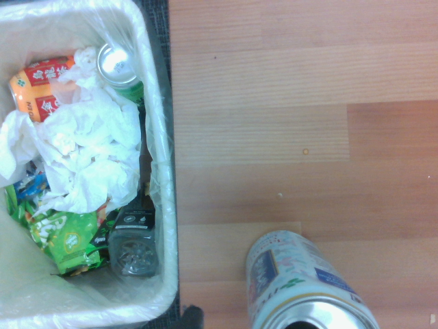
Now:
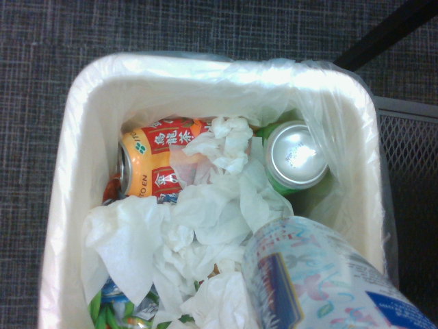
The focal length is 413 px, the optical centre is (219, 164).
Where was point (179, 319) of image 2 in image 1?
[63, 195]
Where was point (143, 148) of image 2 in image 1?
[23, 82]
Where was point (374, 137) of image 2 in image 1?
[142, 32]
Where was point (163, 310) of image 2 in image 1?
[50, 191]
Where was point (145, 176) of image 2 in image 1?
[29, 103]
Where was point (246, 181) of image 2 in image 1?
[104, 94]
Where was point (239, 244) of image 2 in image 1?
[110, 142]
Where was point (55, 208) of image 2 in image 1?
out of view
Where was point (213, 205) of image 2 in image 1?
[84, 116]
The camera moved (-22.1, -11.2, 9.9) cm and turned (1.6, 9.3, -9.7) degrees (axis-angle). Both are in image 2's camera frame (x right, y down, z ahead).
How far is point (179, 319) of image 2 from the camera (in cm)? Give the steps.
Same point in image 1: (63, 195)
Lens distortion: small
Corrected for the turn = (63, 195) rotated by (-1.6, -9.3, 9.7) degrees = (-24, 175)
Shift in x = -24 - 179 = -203 px
Pixels from centre = -24 - 219 = -243 px
Depth = (focal length * move right - pixels from centre * move ahead) / shift = (413 * (-22.1) - (-243) * 9.9) / (-203) = (-9127.3 - (-2405.7)) / (-203) = -6721.6 / (-203) = 33.1 cm
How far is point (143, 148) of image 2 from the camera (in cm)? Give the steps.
Same point in image 1: (23, 82)
Lens distortion: small
Corrected for the turn = (23, 82) rotated by (-1.6, -9.3, 9.7) degrees = (-47, 46)
Shift in x = -47 - 143 = -190 px
Pixels from centre = -47 - 219 = -266 px
Depth = (focal length * move right - pixels from centre * move ahead) / shift = (413 * (-22.1) - (-266) * 9.9) / (-190) = (-9127.3 - (-2633.4)) / (-190) = -6493.9 / (-190) = 34.2 cm
